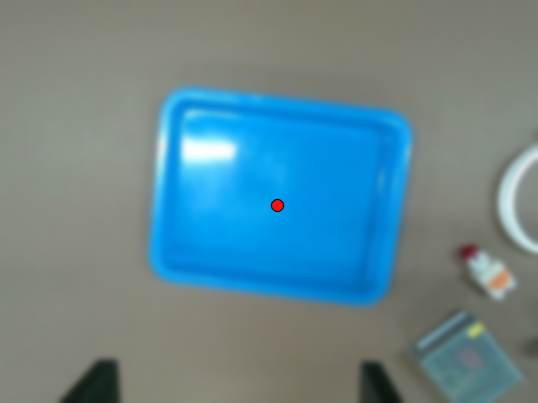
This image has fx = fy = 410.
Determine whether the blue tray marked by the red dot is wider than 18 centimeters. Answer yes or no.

yes

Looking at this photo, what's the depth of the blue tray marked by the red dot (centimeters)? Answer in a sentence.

It's about 58.3 centimeters away.

